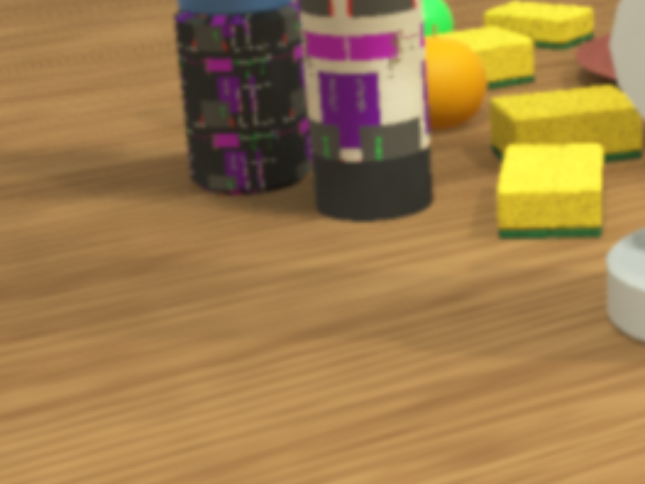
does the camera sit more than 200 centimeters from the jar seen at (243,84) no
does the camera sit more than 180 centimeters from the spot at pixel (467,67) no
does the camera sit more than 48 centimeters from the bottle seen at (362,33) yes
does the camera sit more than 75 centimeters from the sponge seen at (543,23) yes
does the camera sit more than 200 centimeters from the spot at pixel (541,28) no
